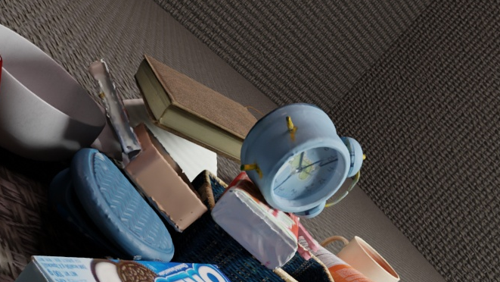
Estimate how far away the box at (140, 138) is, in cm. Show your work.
Edges: (90, 75), (206, 207)
Physical span ≈ 16.1 cm
Span in pixels = √((206 - 90)² + (207 - 75)²) = 176 px
Focal length ≈ 690 px
Depth = focal length × physical span / span in pixels = 690 × 16.1 / 176 = 63.1 cm
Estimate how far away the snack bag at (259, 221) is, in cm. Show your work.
Edges: (224, 191), (293, 257)
Physical span ≈ 8.5 cm
Span in pixels = √((293 - 224)² + (257 - 191)²) = 95 px
Depth = focal length × physical span / span in pixels = 690 × 8.5 / 95 = 61.7 cm
